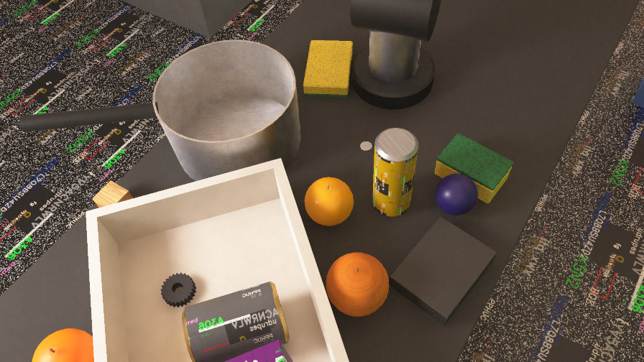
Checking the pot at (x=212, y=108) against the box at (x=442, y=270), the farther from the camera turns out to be the pot.
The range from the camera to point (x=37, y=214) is 169.1cm.
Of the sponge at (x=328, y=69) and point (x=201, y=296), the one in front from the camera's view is point (x=201, y=296).
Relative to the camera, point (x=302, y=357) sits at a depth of 64.1cm.
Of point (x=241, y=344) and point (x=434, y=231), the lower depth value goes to point (x=241, y=344).
